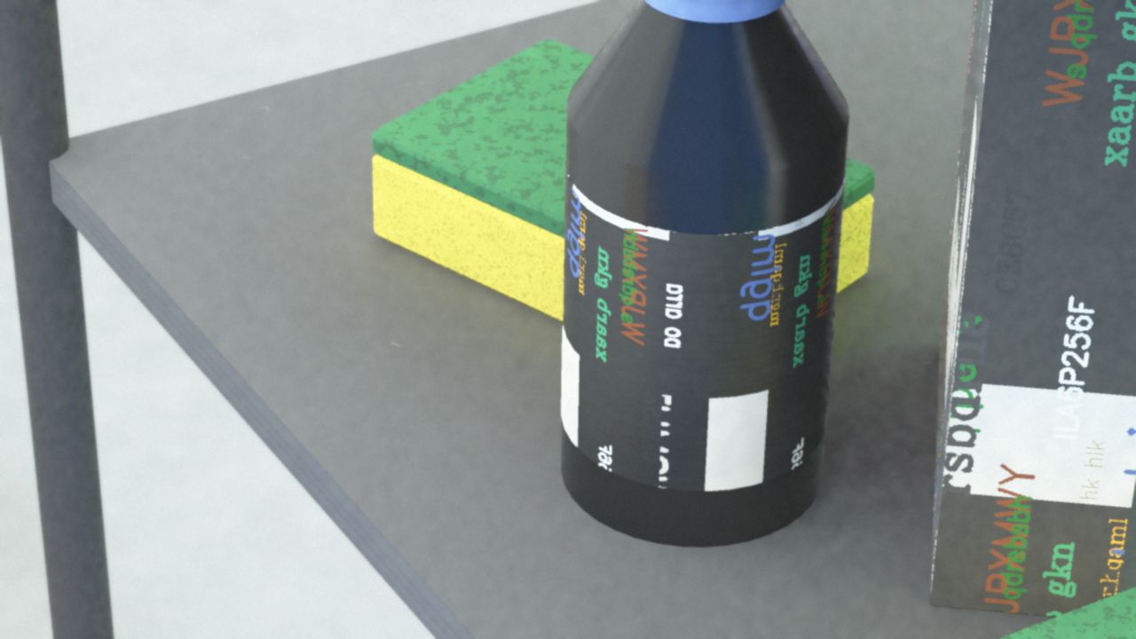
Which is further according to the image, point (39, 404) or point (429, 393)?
point (39, 404)

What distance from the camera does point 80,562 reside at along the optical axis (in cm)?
82.4

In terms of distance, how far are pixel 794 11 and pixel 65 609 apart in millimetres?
270

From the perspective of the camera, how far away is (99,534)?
82.5 centimetres

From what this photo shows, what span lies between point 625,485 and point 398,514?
5.1cm

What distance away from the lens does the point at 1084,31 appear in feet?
1.732

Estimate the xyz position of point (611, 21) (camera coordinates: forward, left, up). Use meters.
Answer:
(0.825, -0.012, 0.085)

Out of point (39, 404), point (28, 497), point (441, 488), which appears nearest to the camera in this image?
point (441, 488)

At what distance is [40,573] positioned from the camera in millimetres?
2149

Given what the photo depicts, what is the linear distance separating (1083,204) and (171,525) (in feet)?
5.609

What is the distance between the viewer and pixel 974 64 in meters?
0.604

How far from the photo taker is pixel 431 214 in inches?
27.74

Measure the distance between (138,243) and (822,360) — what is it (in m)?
0.195

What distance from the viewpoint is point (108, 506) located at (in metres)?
2.220

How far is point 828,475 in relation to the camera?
2.106 feet

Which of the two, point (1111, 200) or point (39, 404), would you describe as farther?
point (39, 404)

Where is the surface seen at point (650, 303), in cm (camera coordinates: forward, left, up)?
(58.8, -1.7, 0.3)

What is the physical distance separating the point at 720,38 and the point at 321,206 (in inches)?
7.59

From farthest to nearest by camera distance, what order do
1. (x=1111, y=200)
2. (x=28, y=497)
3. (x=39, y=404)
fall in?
(x=28, y=497) > (x=39, y=404) > (x=1111, y=200)

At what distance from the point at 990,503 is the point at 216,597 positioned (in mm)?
1588

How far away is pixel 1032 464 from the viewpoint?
58.0cm

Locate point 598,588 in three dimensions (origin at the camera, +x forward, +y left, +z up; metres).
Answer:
(0.607, -0.006, -0.056)
